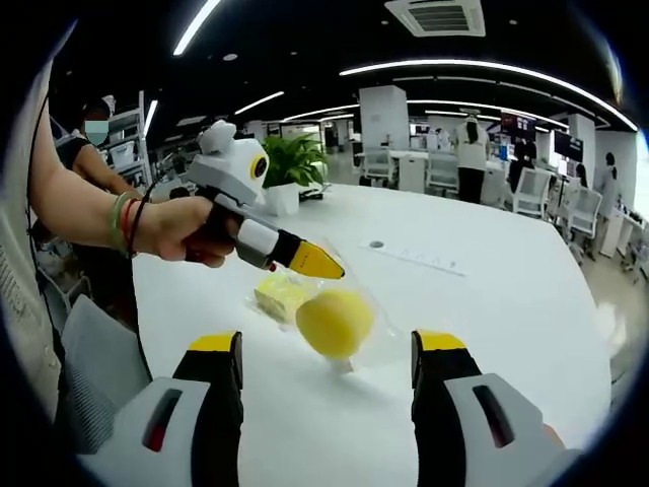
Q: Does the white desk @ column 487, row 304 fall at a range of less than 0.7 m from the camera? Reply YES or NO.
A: YES
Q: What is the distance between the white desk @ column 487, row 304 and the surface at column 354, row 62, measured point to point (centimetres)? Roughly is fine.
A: 491 cm
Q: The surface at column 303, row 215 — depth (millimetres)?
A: 852 mm
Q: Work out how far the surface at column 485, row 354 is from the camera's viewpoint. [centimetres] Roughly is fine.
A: 23 cm
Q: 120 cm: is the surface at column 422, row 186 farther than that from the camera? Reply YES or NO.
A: YES
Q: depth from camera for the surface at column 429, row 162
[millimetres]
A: 2670 mm
